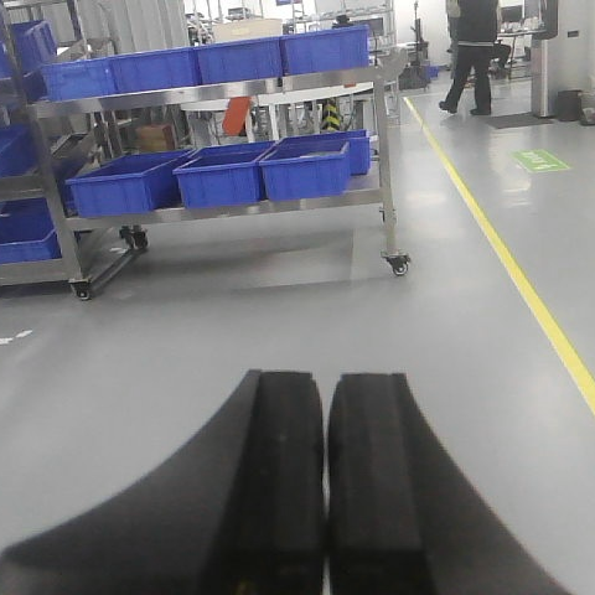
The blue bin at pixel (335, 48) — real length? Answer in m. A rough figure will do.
It's 0.33 metres long.
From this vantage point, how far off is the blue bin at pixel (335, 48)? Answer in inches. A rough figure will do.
95 inches from the camera.
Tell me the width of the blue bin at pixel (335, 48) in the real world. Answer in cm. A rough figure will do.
Around 16 centimetres, I'd say.
